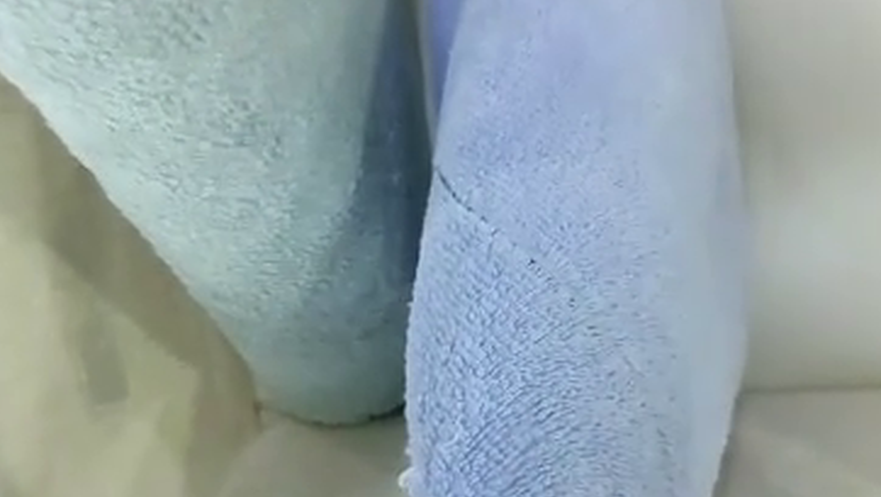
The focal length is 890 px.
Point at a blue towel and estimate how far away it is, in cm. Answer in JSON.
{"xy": [580, 283], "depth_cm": 14.3}
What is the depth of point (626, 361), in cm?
14.0
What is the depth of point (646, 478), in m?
0.133
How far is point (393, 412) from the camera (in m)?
0.287
